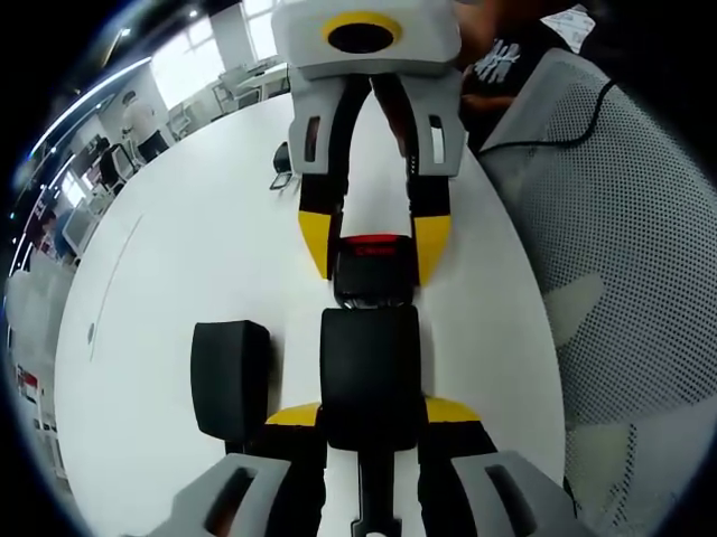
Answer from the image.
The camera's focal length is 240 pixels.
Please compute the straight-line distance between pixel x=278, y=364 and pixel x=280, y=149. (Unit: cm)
22

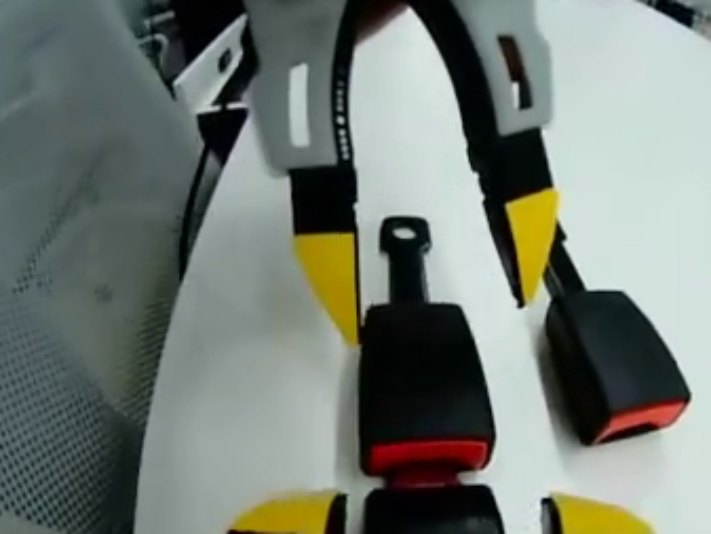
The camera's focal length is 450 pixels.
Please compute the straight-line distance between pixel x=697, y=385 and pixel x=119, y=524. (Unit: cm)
29

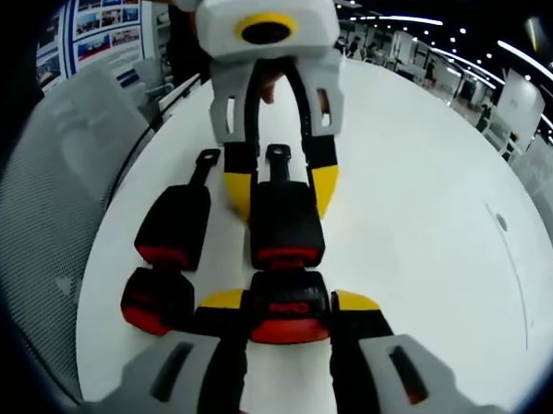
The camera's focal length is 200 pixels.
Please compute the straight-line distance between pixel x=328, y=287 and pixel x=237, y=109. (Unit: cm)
14

